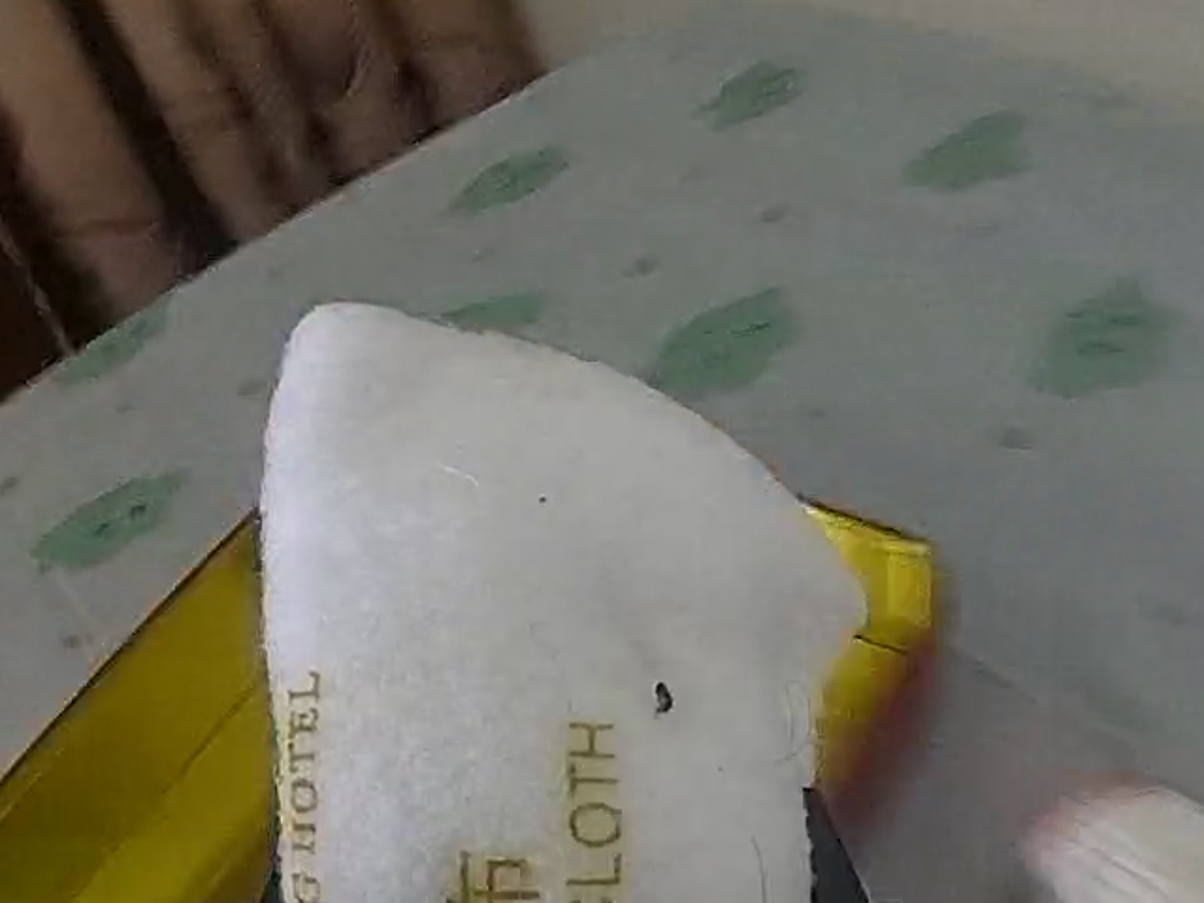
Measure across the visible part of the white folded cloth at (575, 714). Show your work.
True span ≈ 5.3 cm
Edge pixels: (266, 666), (818, 753)
Apparent span = sqrt((818 - 266)^2 + (753 - 666)^2) = 559 px
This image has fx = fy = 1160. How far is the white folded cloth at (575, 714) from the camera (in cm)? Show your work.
Distance from the camera = focal length * true span / apparent span = 1160 * 5.3 / 559 = 11.0 cm
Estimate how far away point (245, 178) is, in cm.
83.6
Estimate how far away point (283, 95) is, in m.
0.835
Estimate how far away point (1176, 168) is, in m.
0.416
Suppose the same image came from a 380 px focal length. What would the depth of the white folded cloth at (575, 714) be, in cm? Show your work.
Distance from the camera = focal length * true span / apparent span = 380 * 5.3 / 559 = 3.6 cm
